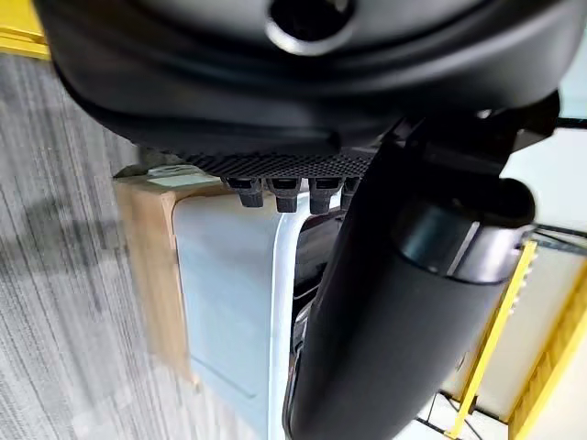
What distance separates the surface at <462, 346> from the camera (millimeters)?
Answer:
71 mm
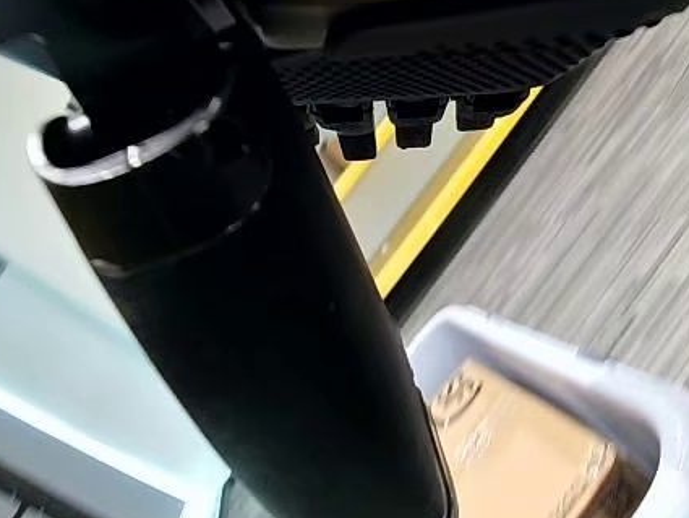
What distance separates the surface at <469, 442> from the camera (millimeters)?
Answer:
439 mm
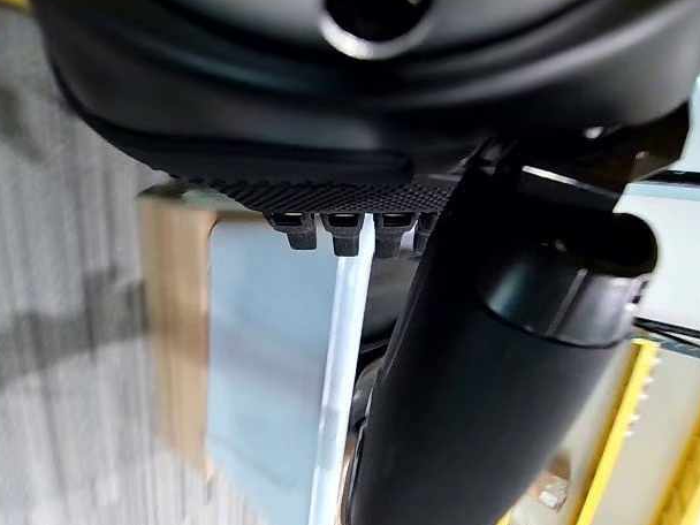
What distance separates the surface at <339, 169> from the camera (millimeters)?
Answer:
66 mm
